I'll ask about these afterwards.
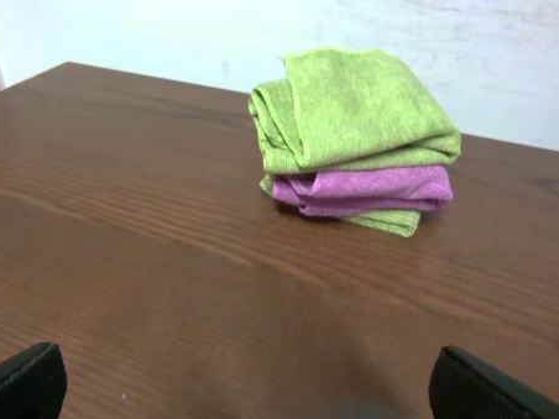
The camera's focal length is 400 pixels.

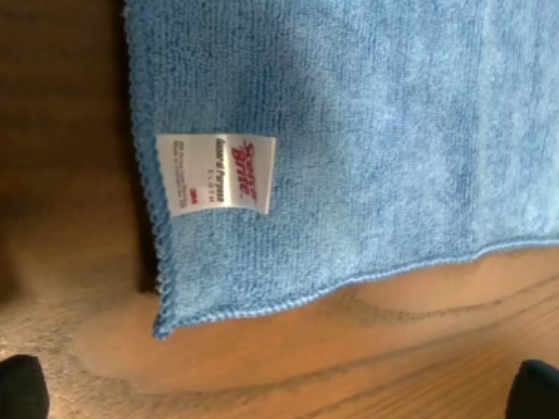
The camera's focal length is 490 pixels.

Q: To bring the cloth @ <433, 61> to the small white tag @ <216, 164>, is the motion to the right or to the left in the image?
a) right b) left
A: b)
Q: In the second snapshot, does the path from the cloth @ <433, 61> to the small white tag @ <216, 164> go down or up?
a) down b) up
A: a)
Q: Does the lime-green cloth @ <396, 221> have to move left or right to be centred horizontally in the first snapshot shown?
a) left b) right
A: a)
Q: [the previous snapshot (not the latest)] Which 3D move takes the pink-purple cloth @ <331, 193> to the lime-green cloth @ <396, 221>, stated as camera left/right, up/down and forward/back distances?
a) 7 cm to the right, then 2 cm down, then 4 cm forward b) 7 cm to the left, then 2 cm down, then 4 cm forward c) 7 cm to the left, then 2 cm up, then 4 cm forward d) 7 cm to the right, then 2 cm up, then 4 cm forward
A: a)
